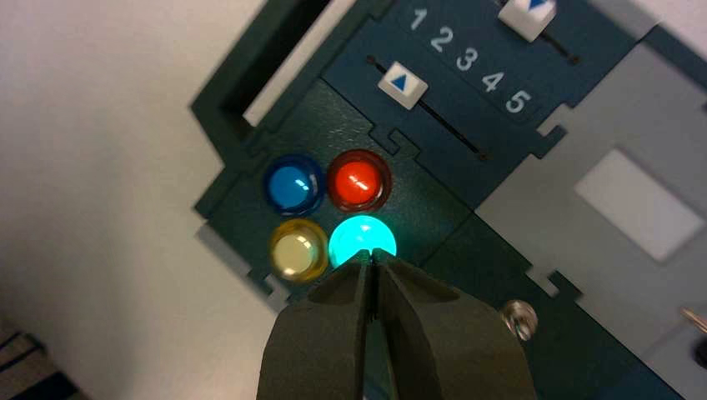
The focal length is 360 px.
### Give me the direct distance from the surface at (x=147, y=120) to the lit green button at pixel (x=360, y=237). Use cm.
22.6 cm.

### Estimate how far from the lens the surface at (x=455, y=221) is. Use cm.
16.8 cm.

